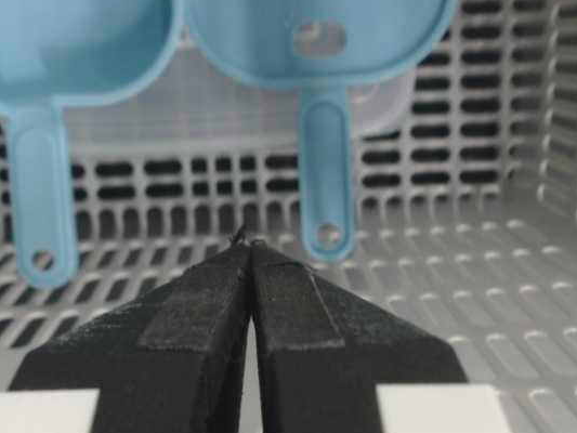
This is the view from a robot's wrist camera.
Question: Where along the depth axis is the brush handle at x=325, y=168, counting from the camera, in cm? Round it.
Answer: 34 centimeters

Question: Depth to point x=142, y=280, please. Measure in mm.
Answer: 364 millimeters

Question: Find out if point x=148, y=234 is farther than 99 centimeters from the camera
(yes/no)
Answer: No

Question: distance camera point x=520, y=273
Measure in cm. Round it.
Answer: 35 centimeters

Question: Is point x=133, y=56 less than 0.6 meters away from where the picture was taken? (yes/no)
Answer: Yes

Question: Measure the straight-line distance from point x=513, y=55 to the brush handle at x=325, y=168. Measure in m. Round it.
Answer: 0.16 meters

